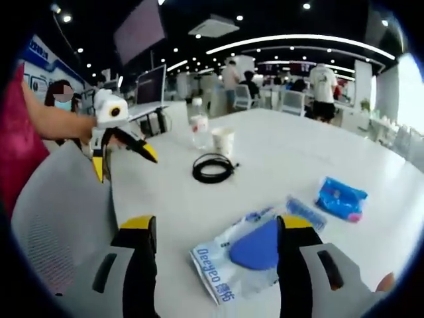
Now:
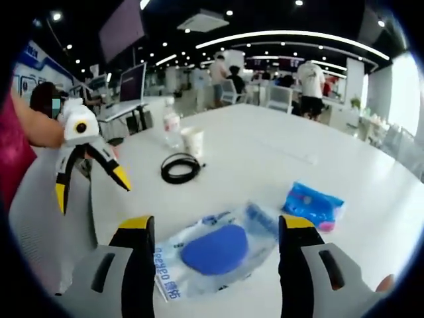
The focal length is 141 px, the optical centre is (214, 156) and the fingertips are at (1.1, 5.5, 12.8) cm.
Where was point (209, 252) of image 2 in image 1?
[256, 249]
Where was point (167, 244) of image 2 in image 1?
[213, 243]
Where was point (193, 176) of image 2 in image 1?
[227, 176]
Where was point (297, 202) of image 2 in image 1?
[328, 196]
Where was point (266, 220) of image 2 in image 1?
[307, 212]
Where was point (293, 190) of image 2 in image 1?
[325, 184]
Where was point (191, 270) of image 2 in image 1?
[241, 269]
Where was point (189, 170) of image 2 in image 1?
[223, 170]
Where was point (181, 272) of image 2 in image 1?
[231, 273]
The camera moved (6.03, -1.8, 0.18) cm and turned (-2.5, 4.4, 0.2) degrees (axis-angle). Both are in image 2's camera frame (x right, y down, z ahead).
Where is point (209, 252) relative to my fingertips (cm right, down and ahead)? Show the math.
In image 1: (256, 249)
Lens distortion: too large to triangulate
Estimated depth: about 17.5 cm
Right of the camera: about -0.9 cm
Down from the camera: about 14.3 cm
Offset = (right, down, depth) - fingertips = (-0.9, 14.3, 17.5) - (1.1, 5.5, 12.8) = (-2.0, 8.8, 4.7) cm
Would the fingertips close on that exact spot? no
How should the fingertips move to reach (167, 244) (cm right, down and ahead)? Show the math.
In image 1: (213, 243)
Lens distortion: too large to triangulate
Estimated depth: about 18.5 cm
Right of the camera: about -7.6 cm
Down from the camera: about 14.1 cm
Offset = (right, down, depth) - fingertips = (-7.6, 14.1, 18.5) - (1.1, 5.5, 12.8) = (-8.7, 8.6, 5.7) cm
Would the fingertips close on that exact spot? no
